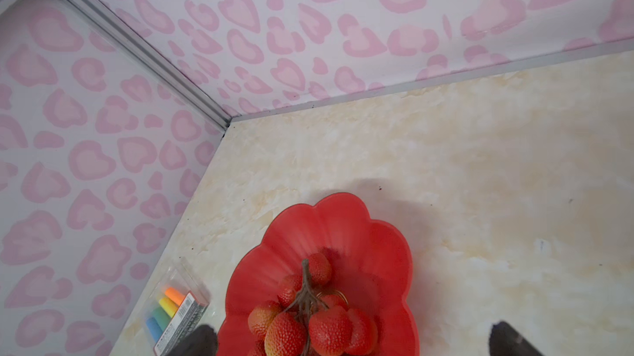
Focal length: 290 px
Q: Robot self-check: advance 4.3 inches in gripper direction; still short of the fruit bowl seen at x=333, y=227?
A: yes
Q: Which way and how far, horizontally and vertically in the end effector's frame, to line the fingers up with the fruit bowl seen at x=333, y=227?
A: left 0.7 inches, down 5.3 inches
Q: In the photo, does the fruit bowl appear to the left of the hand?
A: yes
